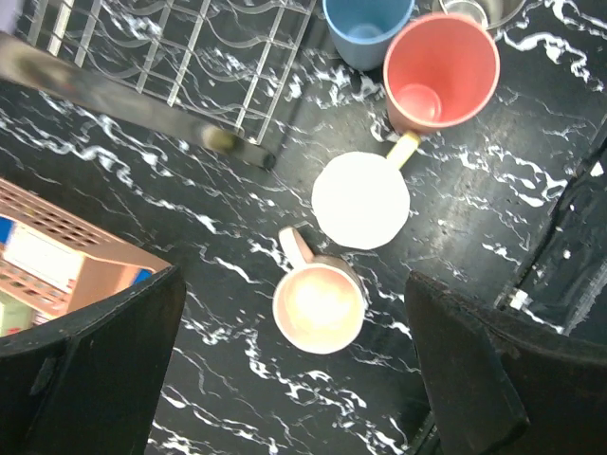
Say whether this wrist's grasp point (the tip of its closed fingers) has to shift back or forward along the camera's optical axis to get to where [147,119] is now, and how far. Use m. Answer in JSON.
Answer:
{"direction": "forward", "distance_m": 0.105}

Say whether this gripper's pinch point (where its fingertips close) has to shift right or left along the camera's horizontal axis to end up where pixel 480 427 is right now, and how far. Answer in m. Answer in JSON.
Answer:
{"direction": "right", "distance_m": 0.045}

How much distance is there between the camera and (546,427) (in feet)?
0.211

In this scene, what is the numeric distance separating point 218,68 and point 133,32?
4.85 inches

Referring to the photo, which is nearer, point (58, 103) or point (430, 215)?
point (430, 215)

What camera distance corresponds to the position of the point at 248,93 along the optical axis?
0.442m

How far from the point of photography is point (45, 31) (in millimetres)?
476

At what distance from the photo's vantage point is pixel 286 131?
0.439 metres

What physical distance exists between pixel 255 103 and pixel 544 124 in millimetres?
322

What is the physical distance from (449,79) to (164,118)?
272mm

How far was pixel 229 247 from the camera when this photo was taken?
46.0 cm

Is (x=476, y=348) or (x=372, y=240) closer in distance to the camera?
(x=476, y=348)

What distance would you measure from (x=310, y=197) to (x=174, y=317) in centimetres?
31.7

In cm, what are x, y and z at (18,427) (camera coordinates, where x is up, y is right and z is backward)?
(-3.5, -4.9, -6.5)

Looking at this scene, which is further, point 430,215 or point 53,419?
point 430,215

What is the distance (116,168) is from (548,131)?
511 millimetres

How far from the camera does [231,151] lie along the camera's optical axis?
327mm

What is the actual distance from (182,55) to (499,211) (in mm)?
415

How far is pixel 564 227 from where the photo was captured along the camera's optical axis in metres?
0.401

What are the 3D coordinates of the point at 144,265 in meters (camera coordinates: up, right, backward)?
(-0.042, -0.176, -0.429)

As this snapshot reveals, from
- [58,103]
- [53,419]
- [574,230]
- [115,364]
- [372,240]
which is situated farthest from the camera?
[58,103]

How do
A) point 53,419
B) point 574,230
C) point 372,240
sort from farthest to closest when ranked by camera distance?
point 574,230 → point 372,240 → point 53,419

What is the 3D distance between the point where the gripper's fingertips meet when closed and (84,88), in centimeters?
16.7

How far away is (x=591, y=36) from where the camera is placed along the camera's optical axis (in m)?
0.384

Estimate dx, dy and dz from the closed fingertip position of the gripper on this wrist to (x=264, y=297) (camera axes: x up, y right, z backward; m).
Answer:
(-0.063, -0.038, -0.308)

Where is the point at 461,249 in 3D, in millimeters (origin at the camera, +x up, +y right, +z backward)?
(-22, 186, -418)

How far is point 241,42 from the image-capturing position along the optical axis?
441 mm
